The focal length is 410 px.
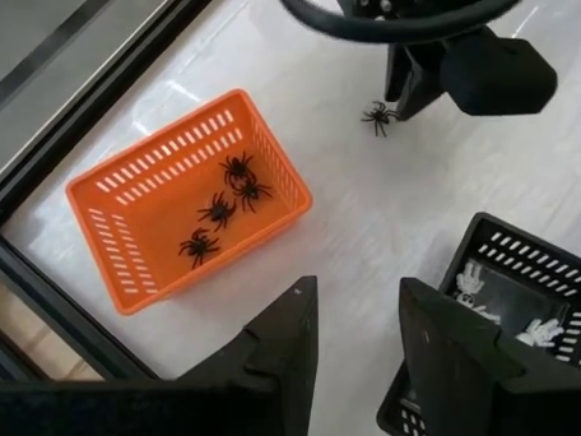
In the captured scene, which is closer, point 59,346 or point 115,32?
point 59,346

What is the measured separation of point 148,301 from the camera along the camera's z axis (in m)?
0.282

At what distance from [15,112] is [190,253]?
61.97 inches

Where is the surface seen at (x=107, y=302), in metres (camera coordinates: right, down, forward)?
(-0.149, 0.069, 0.347)

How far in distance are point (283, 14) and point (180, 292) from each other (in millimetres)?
276

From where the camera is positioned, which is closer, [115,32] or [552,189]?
[552,189]

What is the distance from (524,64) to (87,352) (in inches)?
13.87

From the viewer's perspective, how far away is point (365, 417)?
296mm

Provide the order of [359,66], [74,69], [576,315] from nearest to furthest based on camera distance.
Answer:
[576,315]
[359,66]
[74,69]

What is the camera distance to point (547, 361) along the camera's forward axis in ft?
0.198

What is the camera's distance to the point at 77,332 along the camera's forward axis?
12.94 inches

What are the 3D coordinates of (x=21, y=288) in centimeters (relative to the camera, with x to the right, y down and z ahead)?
(-21.4, 5.7, 34.3)

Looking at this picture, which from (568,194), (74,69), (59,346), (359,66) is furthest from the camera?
(74,69)

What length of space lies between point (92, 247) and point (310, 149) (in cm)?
18.5

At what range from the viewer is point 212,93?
1.275ft

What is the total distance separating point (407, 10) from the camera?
22.7cm

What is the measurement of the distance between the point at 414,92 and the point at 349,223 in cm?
11.3

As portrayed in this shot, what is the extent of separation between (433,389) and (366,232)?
0.257 meters

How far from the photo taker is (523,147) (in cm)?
33.2

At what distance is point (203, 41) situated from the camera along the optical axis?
1.332 ft

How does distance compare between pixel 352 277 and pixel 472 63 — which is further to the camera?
pixel 352 277

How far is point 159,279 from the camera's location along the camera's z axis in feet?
1.120

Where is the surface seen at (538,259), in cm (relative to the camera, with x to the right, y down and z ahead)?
(17.2, 2.9, 27.2)
